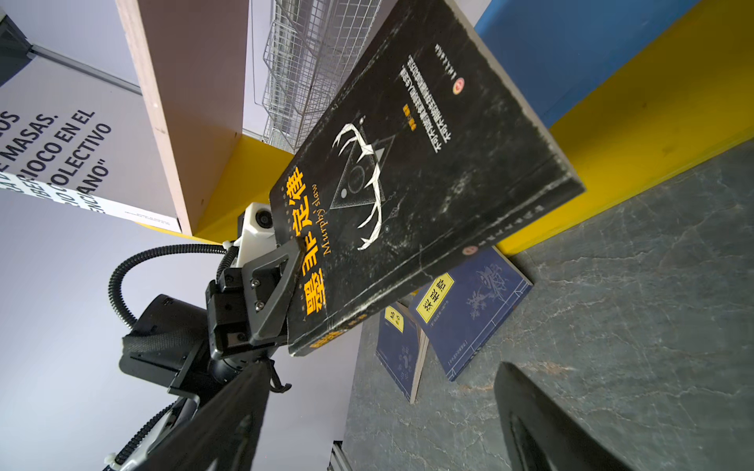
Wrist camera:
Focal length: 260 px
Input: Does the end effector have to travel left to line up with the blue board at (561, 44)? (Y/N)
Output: N
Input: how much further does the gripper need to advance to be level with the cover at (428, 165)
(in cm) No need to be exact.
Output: About 6 cm
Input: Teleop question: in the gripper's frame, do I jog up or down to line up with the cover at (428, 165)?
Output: Up
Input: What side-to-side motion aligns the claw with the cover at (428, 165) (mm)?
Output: Right by 25 mm
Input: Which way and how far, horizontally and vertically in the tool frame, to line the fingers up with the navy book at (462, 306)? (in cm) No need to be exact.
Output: Right by 12 cm and down by 19 cm
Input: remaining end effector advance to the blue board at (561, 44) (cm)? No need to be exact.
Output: About 16 cm
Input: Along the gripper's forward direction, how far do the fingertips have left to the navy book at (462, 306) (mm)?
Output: About 237 mm
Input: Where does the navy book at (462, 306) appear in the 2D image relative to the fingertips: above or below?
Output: Above
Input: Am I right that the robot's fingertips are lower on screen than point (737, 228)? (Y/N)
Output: Y
